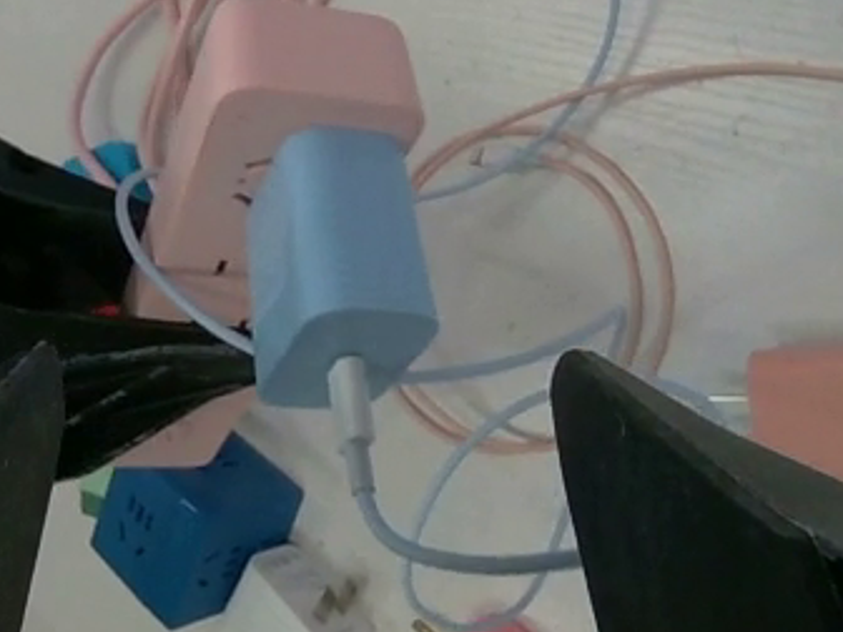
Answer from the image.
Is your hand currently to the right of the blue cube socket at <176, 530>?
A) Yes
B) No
A
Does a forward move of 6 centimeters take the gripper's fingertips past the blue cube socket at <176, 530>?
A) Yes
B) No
B
